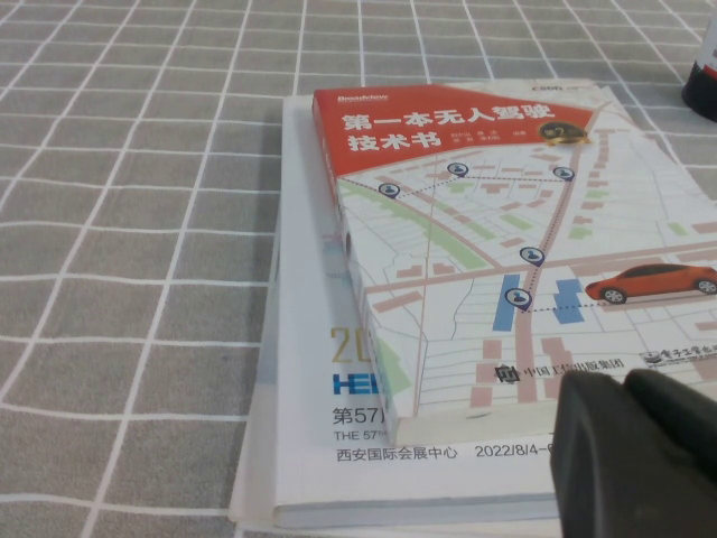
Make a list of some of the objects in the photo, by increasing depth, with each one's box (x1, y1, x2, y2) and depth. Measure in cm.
white magazine: [274, 98, 557, 528], 23.7 cm
red and white book: [313, 80, 717, 446], 29.9 cm
black cylindrical object: [682, 9, 717, 122], 47.7 cm

